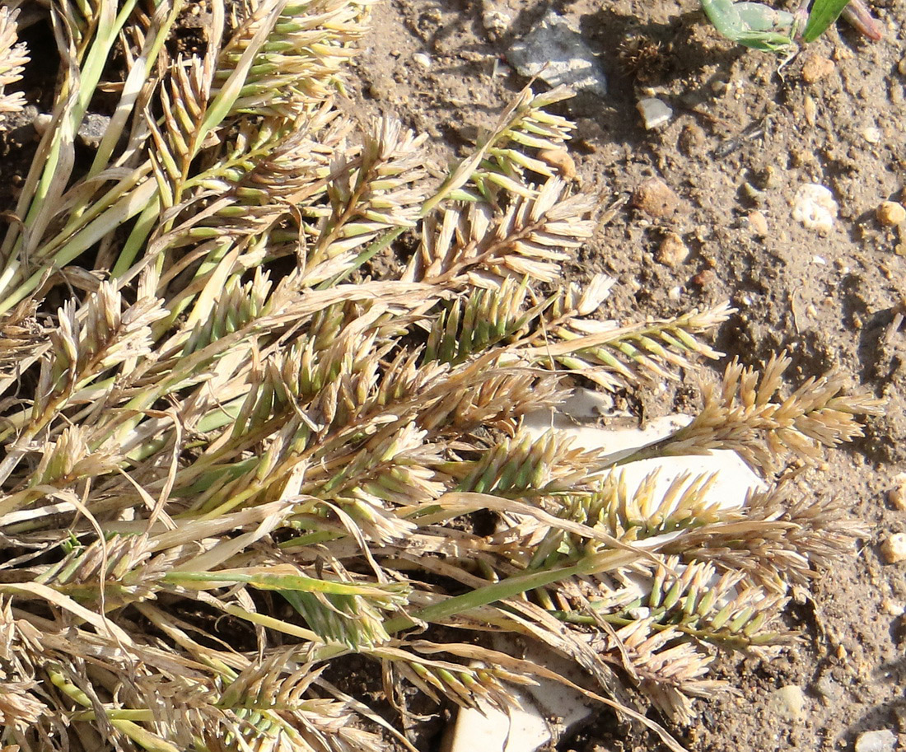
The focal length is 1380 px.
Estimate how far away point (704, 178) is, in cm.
19.6
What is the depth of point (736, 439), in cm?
15.0
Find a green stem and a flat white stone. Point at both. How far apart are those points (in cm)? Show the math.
Green stem: pixel (513, 588), depth: about 15.2 cm
Flat white stone: pixel (558, 56), depth: about 19.6 cm
Offset in the image plane: about 6.9 cm
Depth offset = 19.6 - 15.2 = 4.4 cm
Distance = sqrt(offset in the image plane^2 + depth offset^2) = sqrt(6.9^2 + 4.4^2) = 8.2 cm
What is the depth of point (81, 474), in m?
0.15
